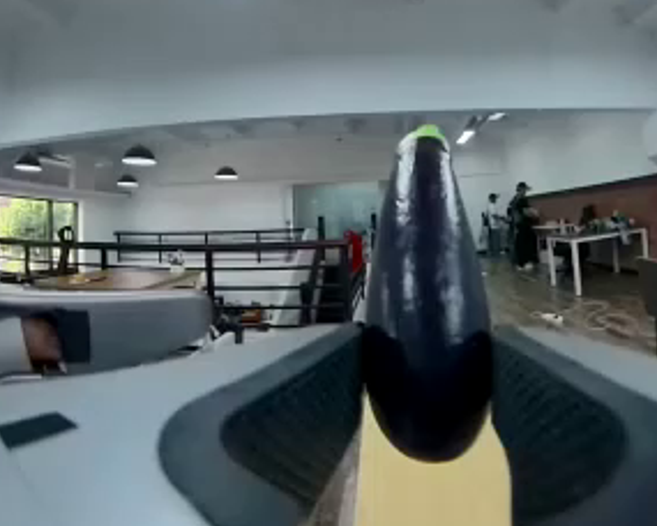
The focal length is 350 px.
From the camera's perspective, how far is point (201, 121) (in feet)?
11.145

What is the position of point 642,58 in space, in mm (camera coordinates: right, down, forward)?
(3553, -2182, 2431)

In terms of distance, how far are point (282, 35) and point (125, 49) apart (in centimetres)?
193.8

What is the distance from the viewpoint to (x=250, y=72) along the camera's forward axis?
324.1 cm

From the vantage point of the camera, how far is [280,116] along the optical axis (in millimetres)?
3246

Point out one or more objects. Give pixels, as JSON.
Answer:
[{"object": "eggplant", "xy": [427, 296]}]

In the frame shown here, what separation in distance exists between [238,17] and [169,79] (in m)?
0.996

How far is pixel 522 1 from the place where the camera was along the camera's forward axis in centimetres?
261.6

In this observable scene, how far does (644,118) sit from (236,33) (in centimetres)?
492.8

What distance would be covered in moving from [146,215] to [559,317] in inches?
301.39

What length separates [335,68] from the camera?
3.085 meters

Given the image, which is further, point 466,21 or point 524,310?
point 524,310

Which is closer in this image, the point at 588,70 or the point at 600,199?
the point at 588,70

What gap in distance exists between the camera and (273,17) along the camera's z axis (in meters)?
3.105

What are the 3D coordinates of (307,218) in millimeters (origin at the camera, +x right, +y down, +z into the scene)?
(-431, -888, 7191)

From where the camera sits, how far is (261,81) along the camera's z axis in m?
3.232

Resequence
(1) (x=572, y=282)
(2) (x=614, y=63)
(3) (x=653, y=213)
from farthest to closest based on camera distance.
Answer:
1. (1) (x=572, y=282)
2. (3) (x=653, y=213)
3. (2) (x=614, y=63)

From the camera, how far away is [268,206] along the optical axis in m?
7.011
